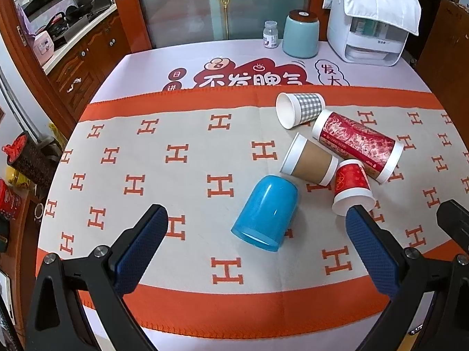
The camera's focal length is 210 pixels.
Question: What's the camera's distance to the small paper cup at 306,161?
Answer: 13.4 inches

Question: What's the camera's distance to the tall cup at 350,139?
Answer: 14.0 inches

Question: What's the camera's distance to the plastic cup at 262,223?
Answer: 11.0 inches

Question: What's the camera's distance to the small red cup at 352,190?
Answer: 11.7 inches

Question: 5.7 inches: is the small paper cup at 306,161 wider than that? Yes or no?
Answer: No

